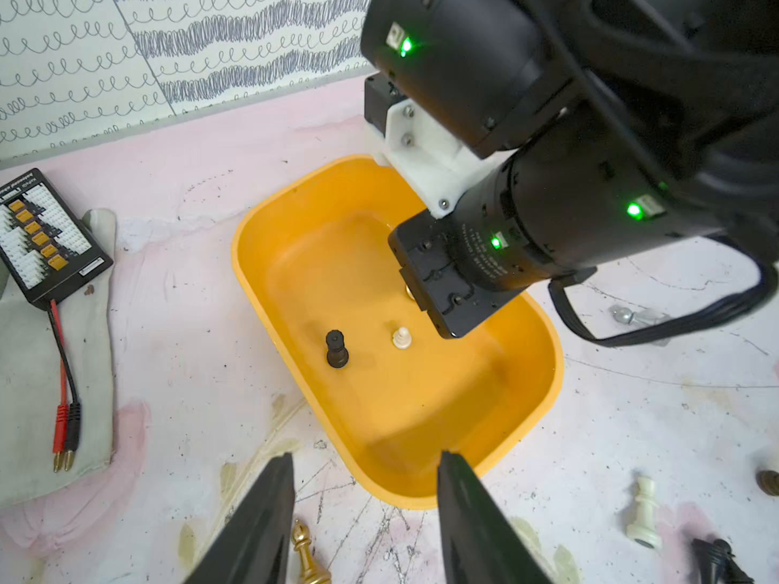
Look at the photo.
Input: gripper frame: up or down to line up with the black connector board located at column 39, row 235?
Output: In the gripper's own frame, the vertical direction toward the black connector board located at column 39, row 235 is down.
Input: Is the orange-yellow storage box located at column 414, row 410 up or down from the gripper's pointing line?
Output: To aim directly at the orange-yellow storage box located at column 414, row 410, the end effector must shift, in its own frame, down.
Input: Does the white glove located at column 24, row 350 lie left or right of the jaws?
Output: For the white glove located at column 24, row 350, it's left.
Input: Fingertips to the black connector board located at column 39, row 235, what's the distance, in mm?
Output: Around 394 millimeters to the black connector board located at column 39, row 235.
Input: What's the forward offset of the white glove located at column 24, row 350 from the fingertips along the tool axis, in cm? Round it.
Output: That'd be 18 centimeters.
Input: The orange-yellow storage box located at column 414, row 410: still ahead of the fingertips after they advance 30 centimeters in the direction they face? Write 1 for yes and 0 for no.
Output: 0
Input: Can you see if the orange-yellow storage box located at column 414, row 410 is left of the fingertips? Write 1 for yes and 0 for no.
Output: 0
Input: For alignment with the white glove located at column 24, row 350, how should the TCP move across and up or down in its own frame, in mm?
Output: To center the white glove located at column 24, row 350 on the tool axis, the gripper moves 281 millimeters left and 100 millimeters down.
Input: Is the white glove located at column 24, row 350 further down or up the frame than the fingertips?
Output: The white glove located at column 24, row 350 is further up in the frame.
